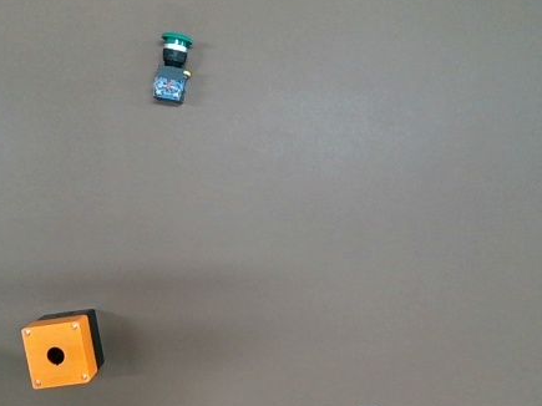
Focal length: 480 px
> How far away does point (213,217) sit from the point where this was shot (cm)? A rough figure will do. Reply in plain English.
Point (213,217) has a depth from the camera of 63 centimeters.
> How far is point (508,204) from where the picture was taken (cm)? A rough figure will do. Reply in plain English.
The distance between the lens and point (508,204) is 64 centimeters.
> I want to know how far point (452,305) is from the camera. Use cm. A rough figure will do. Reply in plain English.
The z-distance from the camera to point (452,305) is 65 centimeters.
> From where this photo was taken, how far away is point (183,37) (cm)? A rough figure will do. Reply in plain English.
In this image, the depth of point (183,37) is roughly 59 centimeters.
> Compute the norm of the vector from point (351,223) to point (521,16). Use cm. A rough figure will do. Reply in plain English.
The straight-line distance between point (351,223) and point (521,16) is 33 centimeters.
